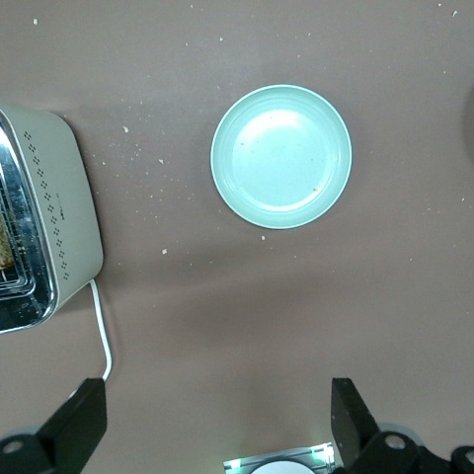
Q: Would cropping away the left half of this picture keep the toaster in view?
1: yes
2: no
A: 2
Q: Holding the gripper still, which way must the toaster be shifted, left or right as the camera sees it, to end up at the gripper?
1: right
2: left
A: 1
